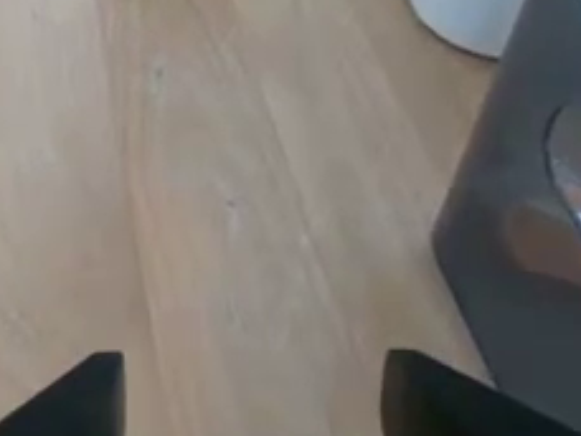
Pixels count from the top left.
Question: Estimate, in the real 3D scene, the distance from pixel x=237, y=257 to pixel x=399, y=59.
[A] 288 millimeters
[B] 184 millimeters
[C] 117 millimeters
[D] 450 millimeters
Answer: C

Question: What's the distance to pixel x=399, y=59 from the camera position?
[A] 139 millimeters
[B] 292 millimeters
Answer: B

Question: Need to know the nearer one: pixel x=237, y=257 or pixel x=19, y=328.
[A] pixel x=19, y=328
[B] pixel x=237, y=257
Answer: A

